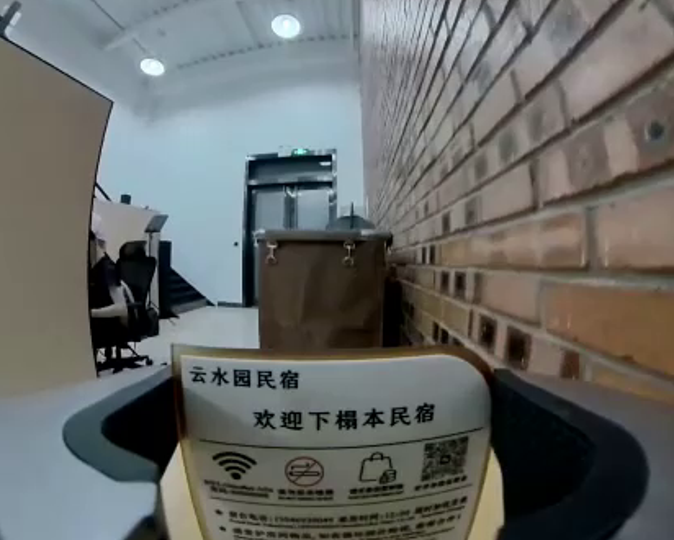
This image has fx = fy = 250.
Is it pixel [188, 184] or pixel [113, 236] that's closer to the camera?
Pixel [113, 236].
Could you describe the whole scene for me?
A gripper with dark jaws is at a white sign printed with Chinese text, icons and a QR code. Behind it is a brown fabric-like bin beside a brick wall, with a door in a pale wall further back. On the left there is a large beige panel and a black office chair, and round lights hang from the ceiling.
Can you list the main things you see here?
Printed sign, gripper jaws, brown bin, brick wall, door, office chair, ceiling lights
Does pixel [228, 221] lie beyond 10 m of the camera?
No.
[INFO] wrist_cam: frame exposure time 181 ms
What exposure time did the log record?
181 ms
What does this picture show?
It shows a gripper's view of a Chinese guesthouse welcome sign in an indoor room with a brick wall and a brown bin.
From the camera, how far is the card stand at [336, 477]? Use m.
0.08 m.
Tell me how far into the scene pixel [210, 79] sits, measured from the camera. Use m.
4.00 m.
